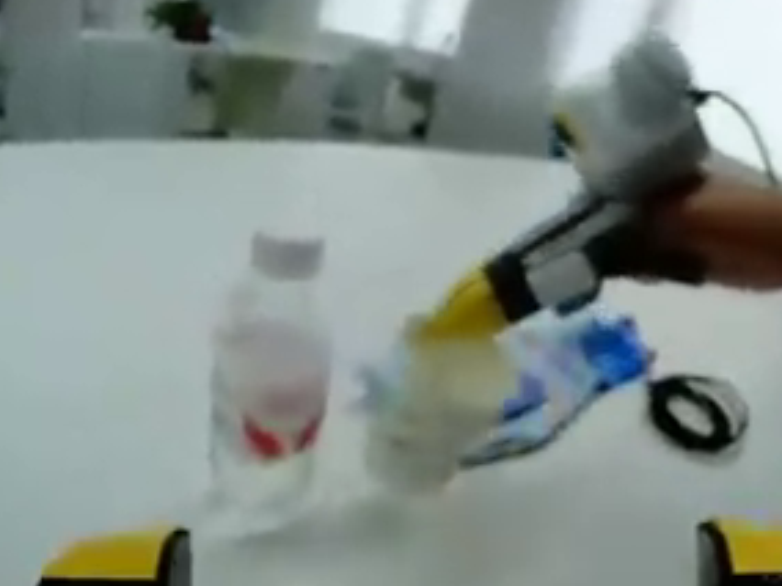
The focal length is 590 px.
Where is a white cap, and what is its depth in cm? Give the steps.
Position in the image: (276, 254)
Opposite edges: (251, 253), (319, 260)
Apparent span = √((319 − 251)² + (260 − 253)²) = 68 px
Actual span ≈ 3.1 cm
Distance = focal length × actual span / apparent span = 590 × 3.1 / 68 = 26.9 cm
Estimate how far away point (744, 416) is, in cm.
51.6
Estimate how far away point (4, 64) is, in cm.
187.8
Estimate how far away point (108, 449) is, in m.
0.325
